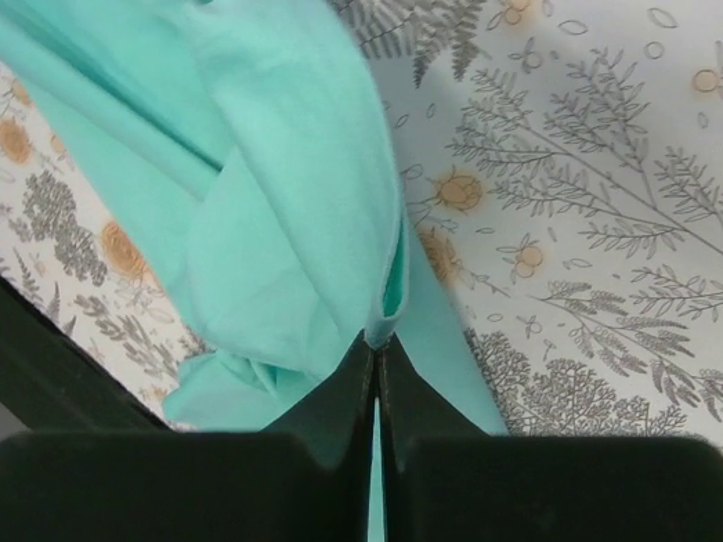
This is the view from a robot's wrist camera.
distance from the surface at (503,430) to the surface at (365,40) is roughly 21 centimeters
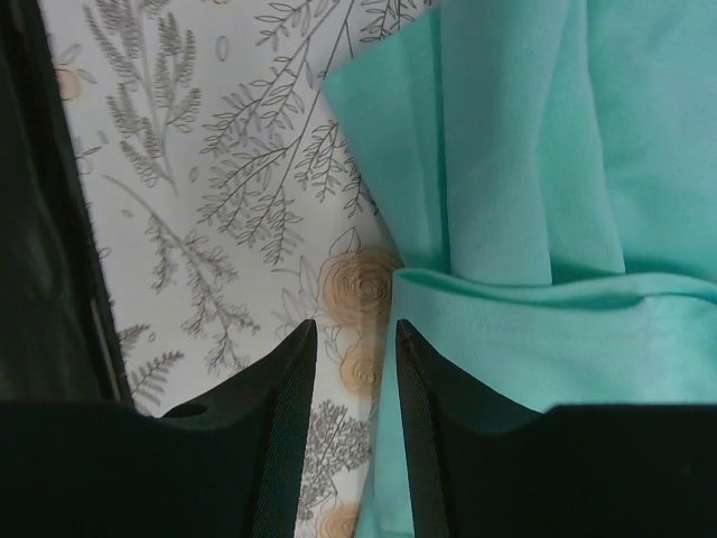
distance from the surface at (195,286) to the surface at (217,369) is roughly 4 centimeters
